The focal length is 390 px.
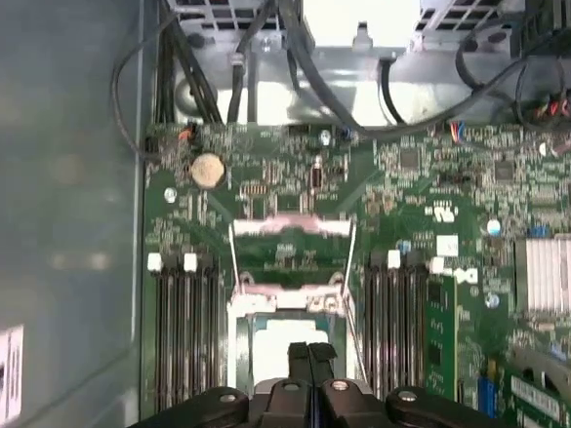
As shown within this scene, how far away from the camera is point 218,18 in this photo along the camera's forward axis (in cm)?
23.3

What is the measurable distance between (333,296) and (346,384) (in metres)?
0.11

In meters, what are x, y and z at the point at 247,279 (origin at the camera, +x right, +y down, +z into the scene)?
(-0.023, 0.039, 0.234)

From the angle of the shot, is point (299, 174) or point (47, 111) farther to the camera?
point (299, 174)

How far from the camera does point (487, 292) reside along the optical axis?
0.23 meters

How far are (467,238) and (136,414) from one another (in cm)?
22.6

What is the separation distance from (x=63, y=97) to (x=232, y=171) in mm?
104

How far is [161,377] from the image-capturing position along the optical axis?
230 millimetres

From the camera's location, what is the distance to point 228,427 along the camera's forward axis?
10.1 centimetres

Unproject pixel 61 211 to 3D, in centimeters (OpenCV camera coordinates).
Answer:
(-9.0, -0.1, 15.5)

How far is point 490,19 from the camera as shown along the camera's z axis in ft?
0.77

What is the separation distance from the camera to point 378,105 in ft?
0.83

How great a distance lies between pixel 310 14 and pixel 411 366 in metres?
0.20

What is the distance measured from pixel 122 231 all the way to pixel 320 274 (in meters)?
0.12

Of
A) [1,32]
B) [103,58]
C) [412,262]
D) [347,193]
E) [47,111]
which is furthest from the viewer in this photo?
[347,193]

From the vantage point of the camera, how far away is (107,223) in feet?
0.64

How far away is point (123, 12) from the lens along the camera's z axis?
0.694ft

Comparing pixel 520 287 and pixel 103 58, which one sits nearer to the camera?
pixel 103 58

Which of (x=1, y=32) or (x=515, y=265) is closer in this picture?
(x=1, y=32)

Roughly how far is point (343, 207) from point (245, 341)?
10.0 cm

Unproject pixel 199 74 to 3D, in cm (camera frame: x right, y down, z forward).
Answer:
(-5.5, -9.0, 24.8)

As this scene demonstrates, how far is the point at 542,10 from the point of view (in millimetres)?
173

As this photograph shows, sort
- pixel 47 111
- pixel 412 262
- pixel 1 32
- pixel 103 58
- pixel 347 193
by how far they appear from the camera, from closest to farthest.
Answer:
pixel 1 32 < pixel 47 111 < pixel 103 58 < pixel 412 262 < pixel 347 193
